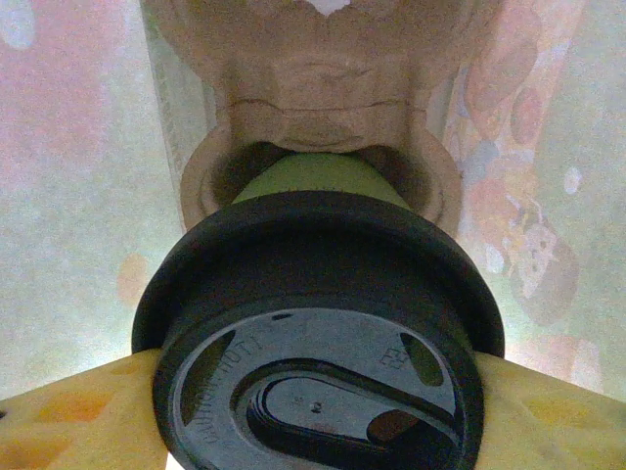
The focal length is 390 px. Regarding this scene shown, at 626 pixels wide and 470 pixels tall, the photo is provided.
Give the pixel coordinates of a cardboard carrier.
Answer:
(323, 88)

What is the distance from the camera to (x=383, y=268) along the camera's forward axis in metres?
0.072

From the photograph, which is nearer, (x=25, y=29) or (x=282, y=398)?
(x=282, y=398)

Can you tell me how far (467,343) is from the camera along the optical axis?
72 mm

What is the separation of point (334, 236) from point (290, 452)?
49mm

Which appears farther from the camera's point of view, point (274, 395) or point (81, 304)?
point (81, 304)

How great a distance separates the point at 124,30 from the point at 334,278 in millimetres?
151

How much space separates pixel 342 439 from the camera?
87 mm

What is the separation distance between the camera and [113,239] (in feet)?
0.693

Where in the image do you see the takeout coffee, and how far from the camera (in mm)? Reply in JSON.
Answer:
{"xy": [318, 323], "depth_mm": 71}

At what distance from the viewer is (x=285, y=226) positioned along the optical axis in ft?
0.246

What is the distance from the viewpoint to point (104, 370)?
7.9cm

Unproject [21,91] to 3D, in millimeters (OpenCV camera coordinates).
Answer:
(-130, -64, 171)

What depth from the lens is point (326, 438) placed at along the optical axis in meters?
0.087

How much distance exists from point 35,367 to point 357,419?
285mm

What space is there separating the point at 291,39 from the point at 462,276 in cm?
9.8

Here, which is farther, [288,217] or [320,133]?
[320,133]

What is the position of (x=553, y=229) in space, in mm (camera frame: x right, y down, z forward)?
(106, -2, 166)

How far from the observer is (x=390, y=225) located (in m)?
0.075
